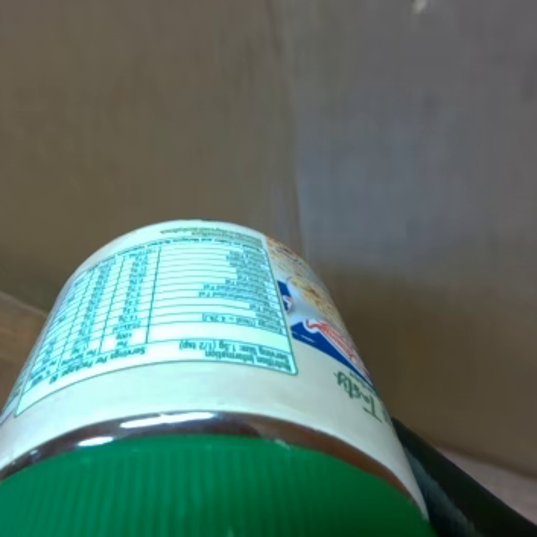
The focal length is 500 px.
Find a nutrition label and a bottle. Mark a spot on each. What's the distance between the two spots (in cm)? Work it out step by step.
Nutrition label: pixel (175, 300), depth ≈ 7.8 cm
Bottle: pixel (192, 423), depth ≈ 5.9 cm
Offset in the image plane ≈ 1.3 cm
Depth offset = 7.8 − 5.9 = 1.9 cm
Straight-line distance = √(offset in the image plane² + depth offset²) = √(1.3² + 1.9²) = 2.3 cm
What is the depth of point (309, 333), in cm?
7.8
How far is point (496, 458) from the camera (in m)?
0.249
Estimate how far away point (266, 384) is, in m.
0.064
